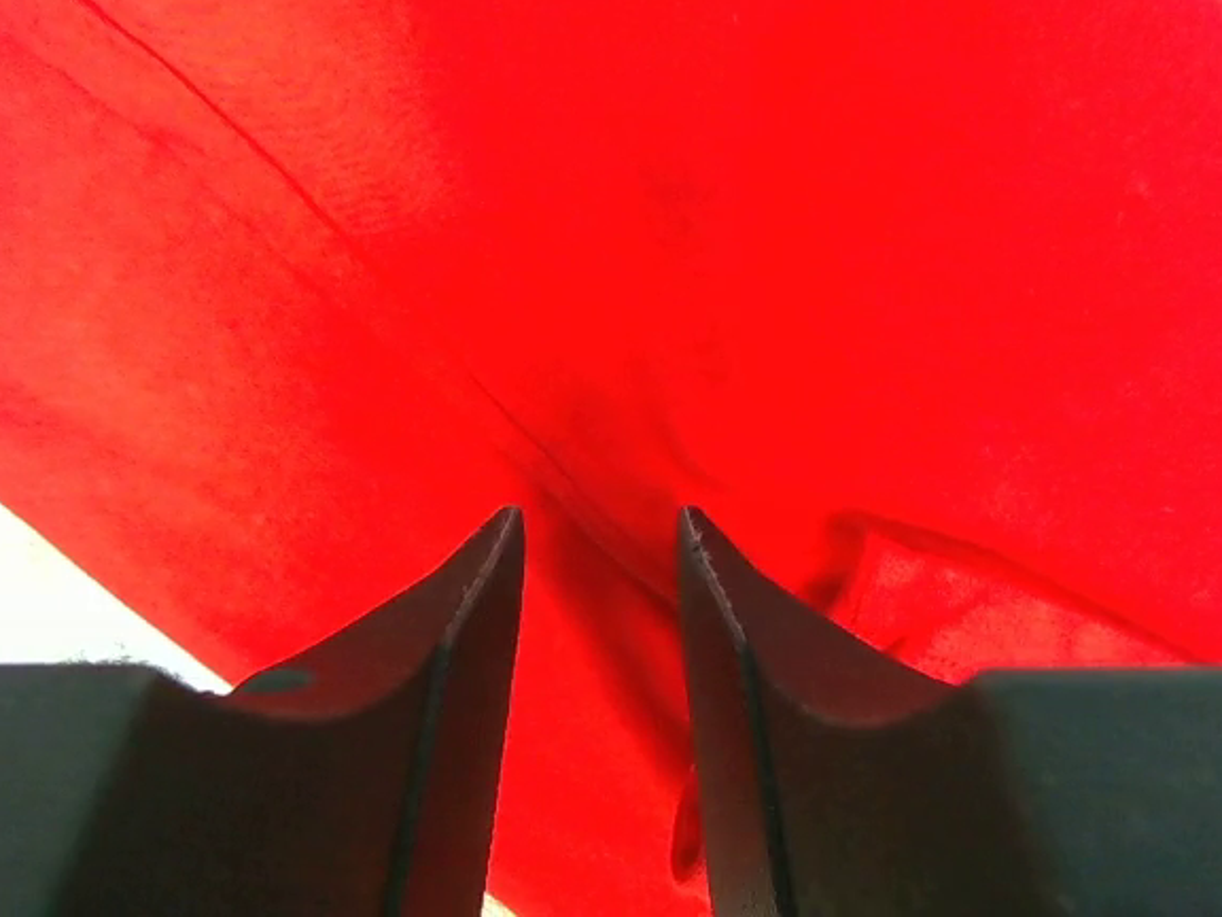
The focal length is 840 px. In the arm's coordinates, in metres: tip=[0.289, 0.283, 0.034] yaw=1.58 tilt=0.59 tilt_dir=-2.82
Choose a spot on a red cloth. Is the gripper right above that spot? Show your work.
Red cloth: at (361, 226)
Going straight down, the gripper lands at: (614, 492)
Offset right in the image ≈ -0.049 m
Offset up in the image ≈ 0.050 m
Image right, in the arm's axes = (cos(yaw), sin(yaw)) = (cos(1.58), sin(1.58)) = (-0.009, 1.000)
Image up, in the arm's axes = (-sin(yaw), cos(yaw)) = (-1.000, -0.009)
Move = offset right * image right + offset up * image up = -0.049 * (-0.009, 1.000) + 0.050 * (-1.000, -0.009) = (-0.050, -0.049) m
Target = tip + move = (0.289, 0.283) + (-0.050, -0.049) = (0.239, 0.234) m
Distance to move = sqrt((-0.050)^2 + (-0.049)^2) = 0.070 m
Lined up (within 0.02 m)? 0.070 >= 0.02, so no
